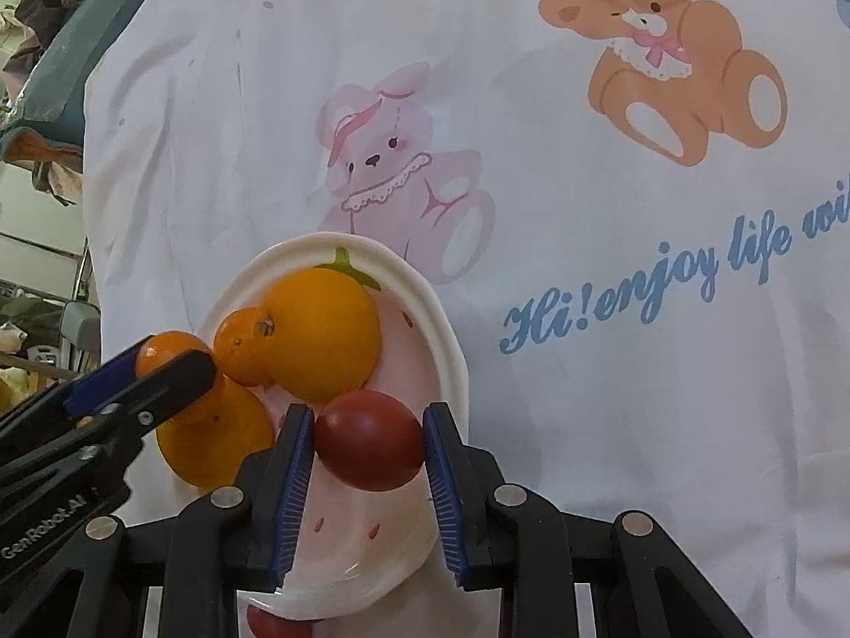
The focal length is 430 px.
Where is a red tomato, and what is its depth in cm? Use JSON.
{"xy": [368, 436], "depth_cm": 10.9}
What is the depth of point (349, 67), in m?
0.262
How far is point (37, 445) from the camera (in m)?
0.143
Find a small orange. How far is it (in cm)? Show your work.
Position in the image: (236, 339)
Edge pixels: (233, 311), (245, 385)
Span in the image = √((245 − 233)² + (385 − 311)²) = 75 px
Physical span ≈ 4.2 cm
Distance from the camera = focal length × physical span ÷ span in the image = 430 × 4.2 ÷ 75 = 24.1 cm
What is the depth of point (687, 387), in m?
0.110
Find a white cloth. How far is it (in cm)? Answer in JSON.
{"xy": [672, 383], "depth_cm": 11.3}
